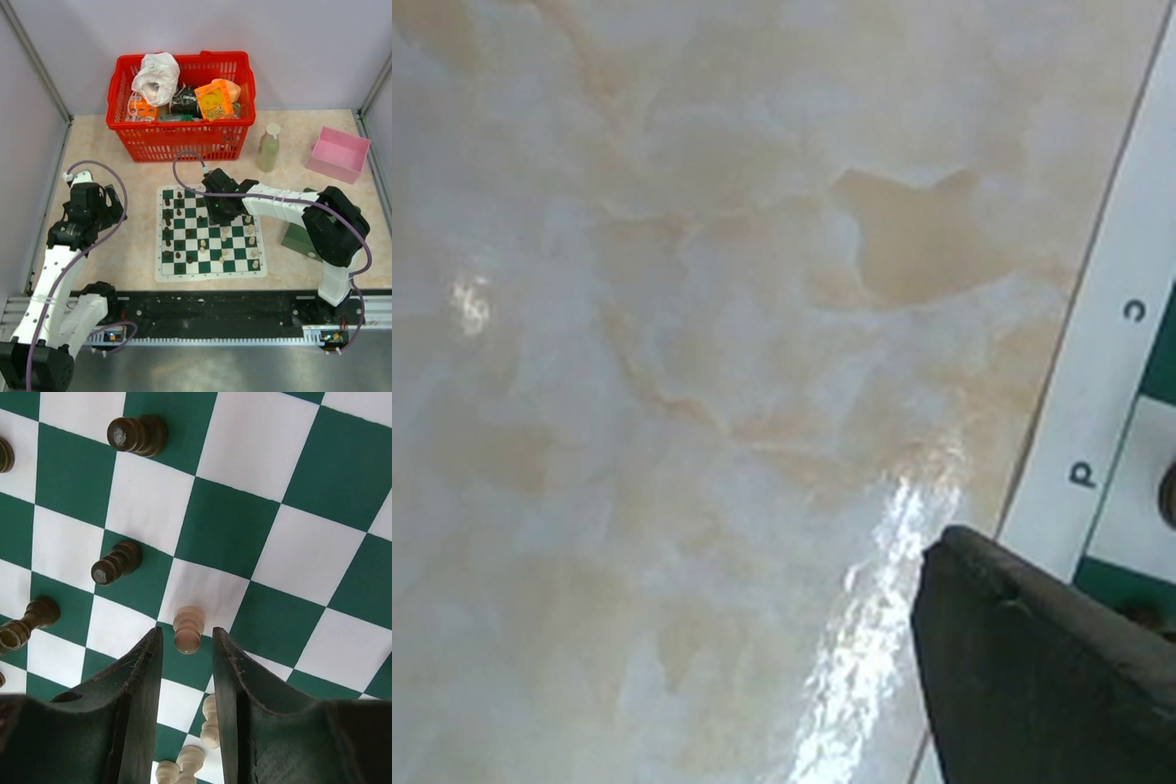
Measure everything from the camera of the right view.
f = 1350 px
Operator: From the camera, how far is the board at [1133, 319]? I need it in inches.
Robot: About 12.3 in
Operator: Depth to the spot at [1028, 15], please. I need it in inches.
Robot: About 11.7 in
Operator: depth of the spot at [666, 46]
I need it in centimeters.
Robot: About 27.7 cm
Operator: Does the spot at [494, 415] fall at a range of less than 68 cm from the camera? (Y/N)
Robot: Y
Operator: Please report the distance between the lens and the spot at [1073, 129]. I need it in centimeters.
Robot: About 30.4 cm
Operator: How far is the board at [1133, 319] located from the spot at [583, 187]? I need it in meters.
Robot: About 0.124 m
